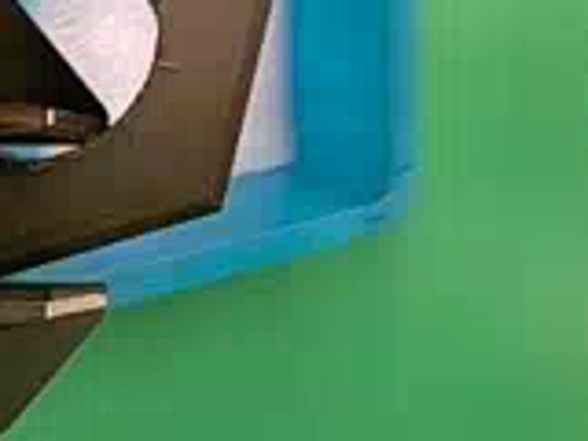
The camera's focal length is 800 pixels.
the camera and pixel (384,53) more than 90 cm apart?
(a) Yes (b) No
(b) No

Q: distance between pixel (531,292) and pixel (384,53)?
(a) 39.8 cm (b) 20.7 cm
(a) 39.8 cm

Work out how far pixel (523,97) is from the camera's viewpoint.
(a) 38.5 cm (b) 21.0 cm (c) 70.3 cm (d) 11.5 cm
(c) 70.3 cm

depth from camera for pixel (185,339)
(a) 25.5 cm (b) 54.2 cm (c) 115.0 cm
(b) 54.2 cm

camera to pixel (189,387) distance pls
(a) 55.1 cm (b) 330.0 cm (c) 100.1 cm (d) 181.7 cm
(a) 55.1 cm

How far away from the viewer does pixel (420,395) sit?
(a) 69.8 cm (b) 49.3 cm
(a) 69.8 cm

